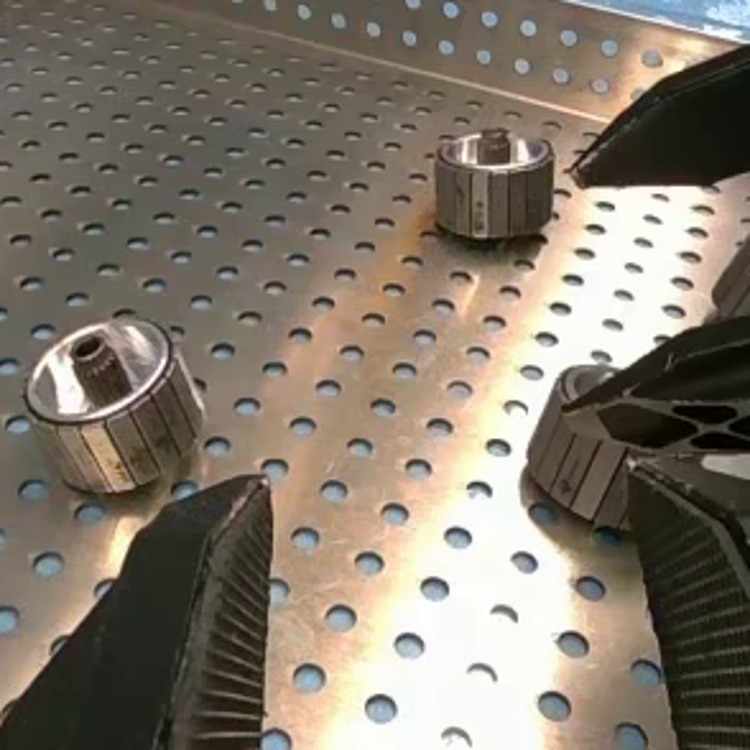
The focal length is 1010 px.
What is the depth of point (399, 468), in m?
0.233
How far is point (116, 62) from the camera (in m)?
0.370
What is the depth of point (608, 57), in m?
0.353
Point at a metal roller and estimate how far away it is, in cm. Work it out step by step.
Pixel: (113, 401)
Opposite edges: (77, 330), (153, 480)
Size in the image = √((153 - 77)² + (480 - 330)²) = 168 px
True size ≈ 3.8 cm
Depth = focal length · true size / size in the image = 1010 · 3.8 / 168 = 22.8 cm
